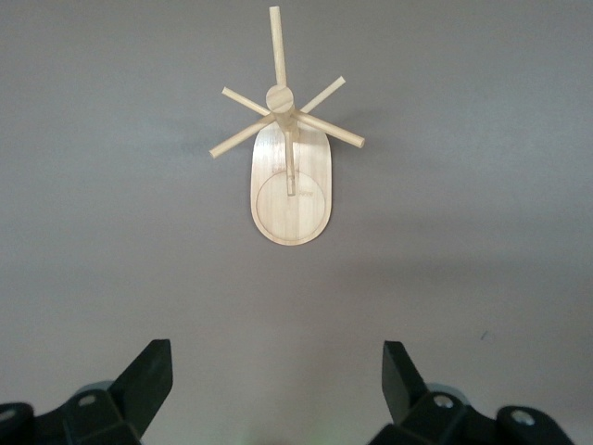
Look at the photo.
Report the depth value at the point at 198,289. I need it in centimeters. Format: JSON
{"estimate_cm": 64.6}
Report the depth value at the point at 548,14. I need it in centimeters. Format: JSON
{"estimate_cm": 57.2}
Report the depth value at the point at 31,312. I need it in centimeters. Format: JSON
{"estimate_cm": 65.7}
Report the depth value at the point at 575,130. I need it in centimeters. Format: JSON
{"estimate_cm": 59.5}
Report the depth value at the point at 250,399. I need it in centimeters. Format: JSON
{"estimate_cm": 67.4}
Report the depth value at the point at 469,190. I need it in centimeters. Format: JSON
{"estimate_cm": 61.2}
